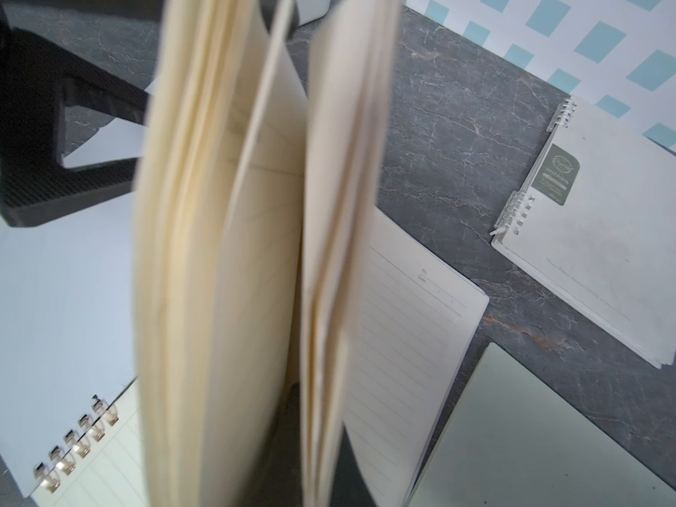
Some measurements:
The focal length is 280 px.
**quick q: the point at <46, 79> under 20 cm from the cam?
(a) Yes
(b) No**
(a)

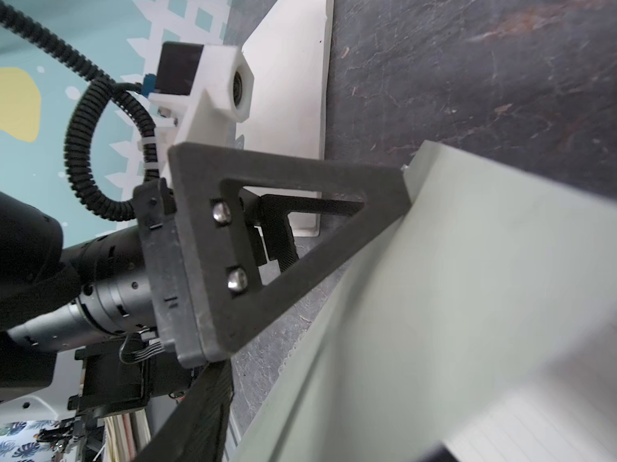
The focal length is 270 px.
**quick q: the point at <478, 132> under 30 cm from the cam?
(a) No
(b) Yes**
(b)

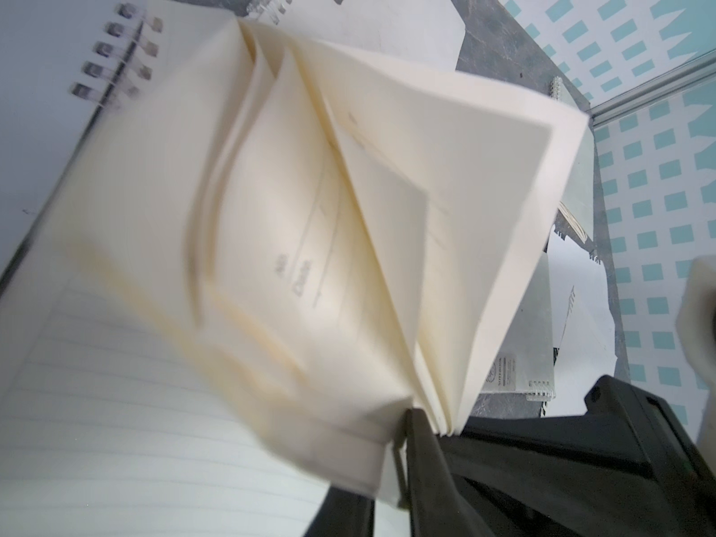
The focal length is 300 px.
**quick q: the point at <111, 298> under 8.2 cm from the cam?
(a) No
(b) Yes**
(a)

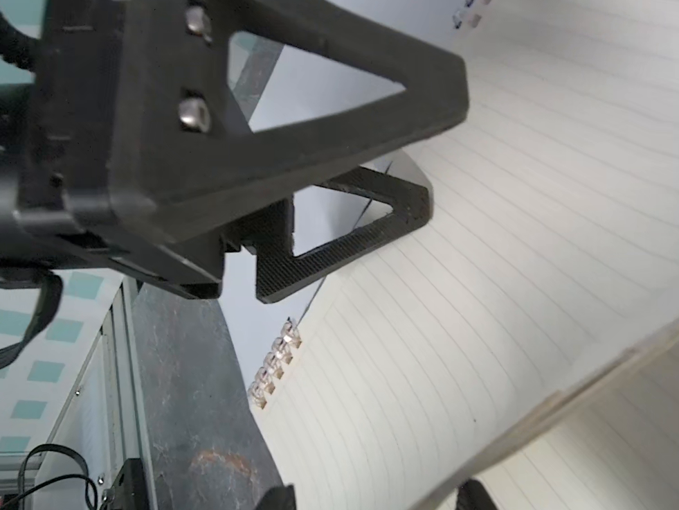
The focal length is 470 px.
**quick q: the point at <552, 320> under 10 cm from the cam?
(a) Yes
(b) No**
(b)

